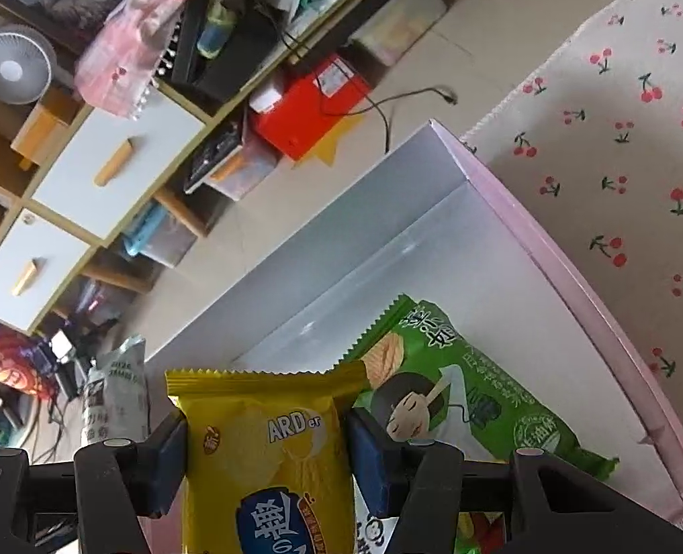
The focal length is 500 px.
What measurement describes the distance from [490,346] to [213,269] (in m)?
0.908

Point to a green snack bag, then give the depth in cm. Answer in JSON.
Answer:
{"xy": [469, 401], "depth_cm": 15.0}

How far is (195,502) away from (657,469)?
147mm

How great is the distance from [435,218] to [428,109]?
0.635 meters

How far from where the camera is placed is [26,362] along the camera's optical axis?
1.235 m

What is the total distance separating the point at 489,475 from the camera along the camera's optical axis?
8.4cm

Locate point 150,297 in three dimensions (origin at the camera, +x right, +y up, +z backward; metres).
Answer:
(-0.472, -0.049, -1.179)

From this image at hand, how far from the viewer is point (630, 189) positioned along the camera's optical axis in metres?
0.191

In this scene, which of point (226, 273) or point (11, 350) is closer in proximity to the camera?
point (226, 273)

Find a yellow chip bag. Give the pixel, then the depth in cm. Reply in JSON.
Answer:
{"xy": [268, 475], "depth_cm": 11.8}

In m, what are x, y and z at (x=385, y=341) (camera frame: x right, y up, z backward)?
(0.017, -0.025, -0.194)

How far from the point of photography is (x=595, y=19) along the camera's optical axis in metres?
0.234

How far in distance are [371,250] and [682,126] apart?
0.173m

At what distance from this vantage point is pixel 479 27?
32.93 inches

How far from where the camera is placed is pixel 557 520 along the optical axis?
6.6 centimetres

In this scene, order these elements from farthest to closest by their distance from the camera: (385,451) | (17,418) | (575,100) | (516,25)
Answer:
(17,418)
(516,25)
(575,100)
(385,451)

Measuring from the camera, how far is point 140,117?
859 millimetres

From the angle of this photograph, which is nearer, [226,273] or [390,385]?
[390,385]

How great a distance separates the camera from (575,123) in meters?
0.224
